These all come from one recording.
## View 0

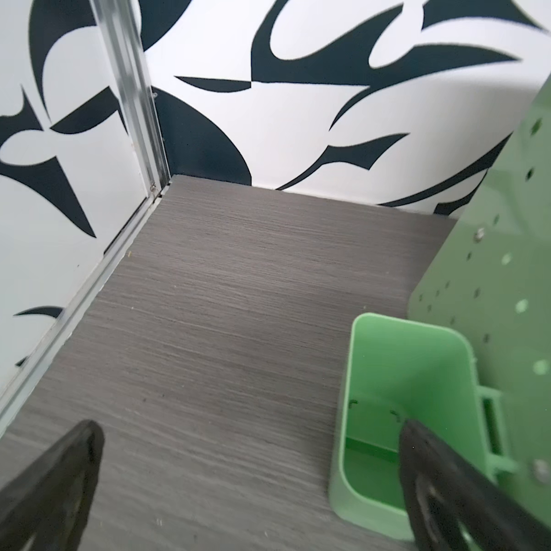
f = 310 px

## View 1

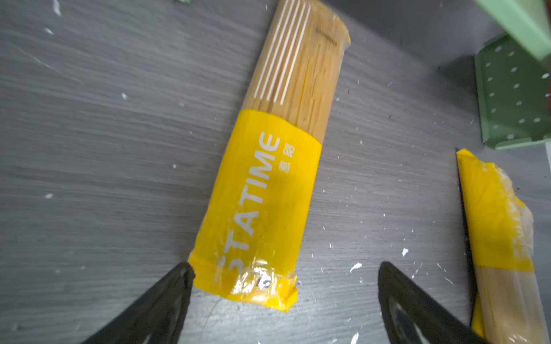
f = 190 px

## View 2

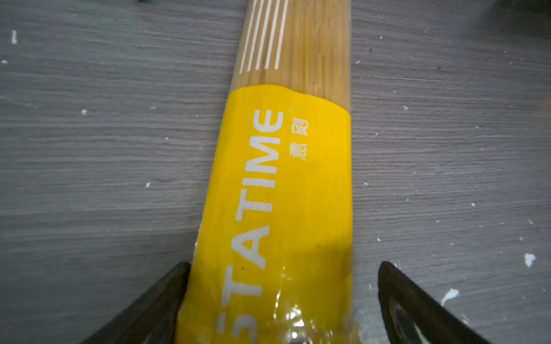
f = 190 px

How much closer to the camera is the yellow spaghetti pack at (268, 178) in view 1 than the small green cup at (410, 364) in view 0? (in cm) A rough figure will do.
6 centimeters
